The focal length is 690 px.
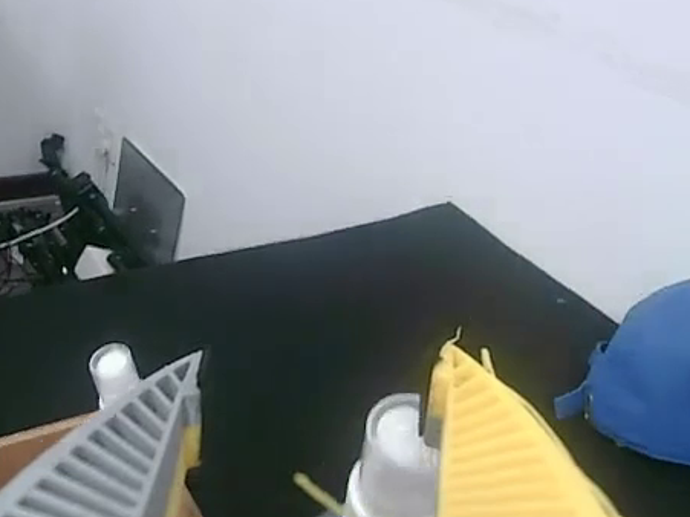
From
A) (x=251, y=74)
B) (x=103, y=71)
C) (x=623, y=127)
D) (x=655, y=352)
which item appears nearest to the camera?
(x=655, y=352)

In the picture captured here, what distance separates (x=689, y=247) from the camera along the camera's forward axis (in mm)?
738

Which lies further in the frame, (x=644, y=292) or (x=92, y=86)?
(x=92, y=86)

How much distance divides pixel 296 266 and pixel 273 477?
0.873 ft

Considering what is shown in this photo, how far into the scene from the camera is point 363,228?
31.69 inches

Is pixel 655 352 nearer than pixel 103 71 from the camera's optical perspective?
Yes

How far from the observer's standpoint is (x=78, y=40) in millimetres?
1628

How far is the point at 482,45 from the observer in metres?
0.863

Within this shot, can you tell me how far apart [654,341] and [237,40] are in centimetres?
86.9

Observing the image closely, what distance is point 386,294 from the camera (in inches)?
27.65

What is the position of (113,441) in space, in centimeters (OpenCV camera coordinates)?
(-3.2, 2.6, 9.6)

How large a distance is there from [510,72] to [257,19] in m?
0.488

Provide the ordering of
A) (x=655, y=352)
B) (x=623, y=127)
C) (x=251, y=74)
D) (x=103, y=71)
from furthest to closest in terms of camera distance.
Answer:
(x=103, y=71) → (x=251, y=74) → (x=623, y=127) → (x=655, y=352)

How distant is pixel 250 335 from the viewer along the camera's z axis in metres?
0.590

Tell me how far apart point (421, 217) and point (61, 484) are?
0.795 metres

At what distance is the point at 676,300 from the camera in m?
0.604

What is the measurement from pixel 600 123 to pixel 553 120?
5.5cm

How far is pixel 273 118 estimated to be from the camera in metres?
1.168

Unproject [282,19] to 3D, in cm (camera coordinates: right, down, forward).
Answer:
(-10.0, -38.4, 110.3)

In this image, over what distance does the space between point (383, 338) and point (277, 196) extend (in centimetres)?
61.2

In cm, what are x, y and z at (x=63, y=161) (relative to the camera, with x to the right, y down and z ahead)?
(-78.8, -27.2, 188.7)

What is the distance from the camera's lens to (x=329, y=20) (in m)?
1.035

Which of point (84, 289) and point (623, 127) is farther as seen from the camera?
point (623, 127)
